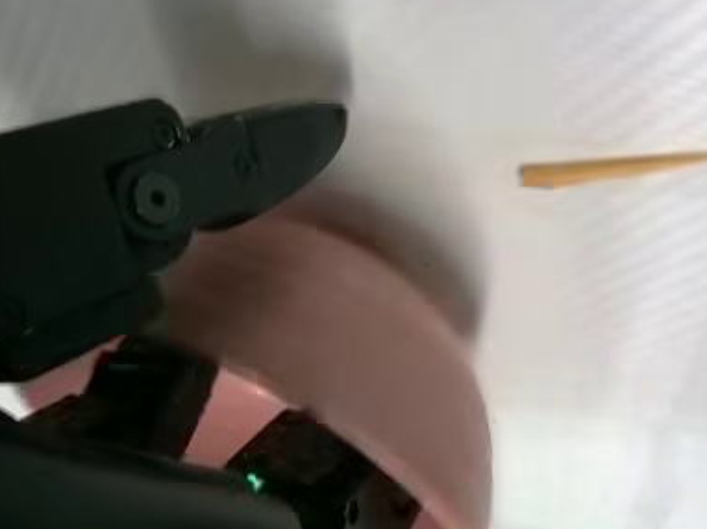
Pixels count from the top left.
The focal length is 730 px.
Point 648,52 sits 13.0 cm from the camera.
For point 306,50 versus point 102,134, the deeper object is point 306,50.
The camera is separated from point 104,97 by 17.1 cm.
